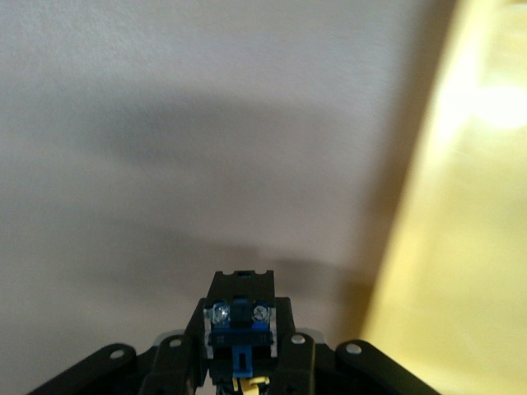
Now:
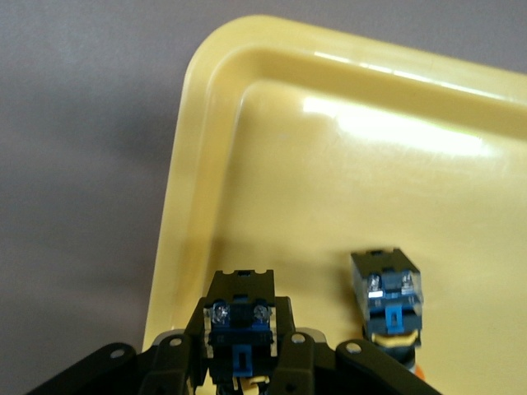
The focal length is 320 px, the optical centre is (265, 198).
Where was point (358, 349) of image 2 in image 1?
on the gripper
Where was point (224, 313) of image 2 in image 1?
moved
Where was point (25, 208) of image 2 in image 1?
[205, 185]
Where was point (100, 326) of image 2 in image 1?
hidden
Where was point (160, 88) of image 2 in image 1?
[383, 29]
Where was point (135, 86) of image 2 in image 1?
[351, 29]
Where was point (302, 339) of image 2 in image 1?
on the gripper
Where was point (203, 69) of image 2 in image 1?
out of view
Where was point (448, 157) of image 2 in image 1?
out of view
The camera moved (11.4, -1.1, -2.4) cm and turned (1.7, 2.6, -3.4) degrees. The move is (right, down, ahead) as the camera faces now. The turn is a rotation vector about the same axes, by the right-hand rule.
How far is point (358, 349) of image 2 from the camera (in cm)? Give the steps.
Match in image 1: it moves with the camera, so can't triangulate
Depth ~ 10.7 cm
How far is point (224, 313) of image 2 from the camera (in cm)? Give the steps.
Match in image 1: it moved, so can't triangulate
Depth ~ 12.9 cm
